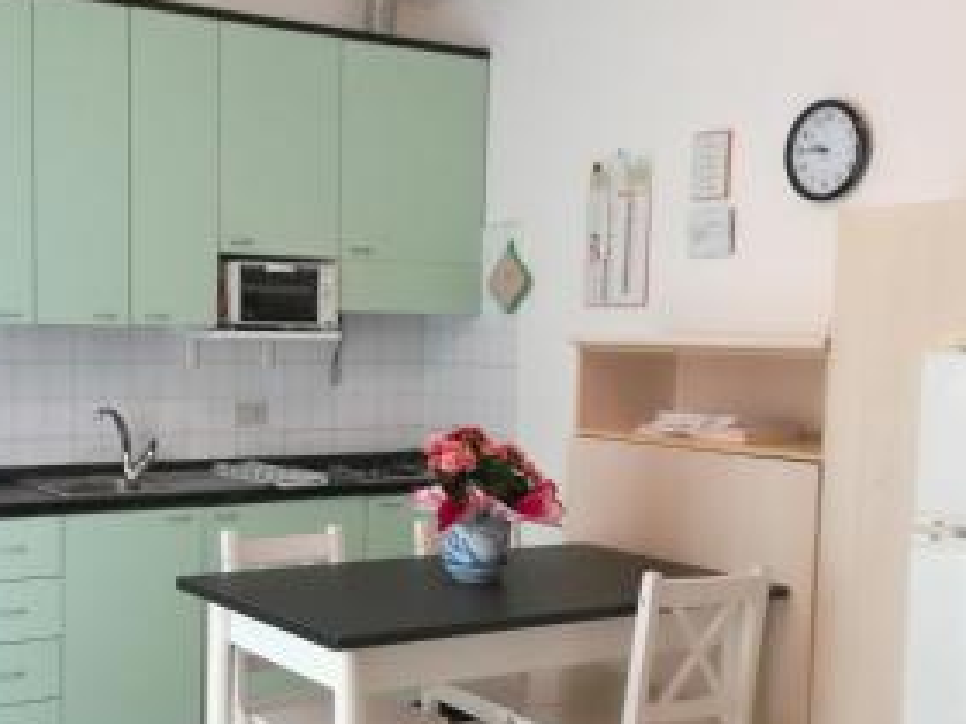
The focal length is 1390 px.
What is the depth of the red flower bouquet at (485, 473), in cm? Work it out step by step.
Edges: (424, 493), (559, 493)
True size: about 32.5 cm
Size in pixels = 559 - 424 = 135 px
Distance from the camera = focal length * true size / size in pixels = 1390 * 32.5 / 135 = 334.6 cm
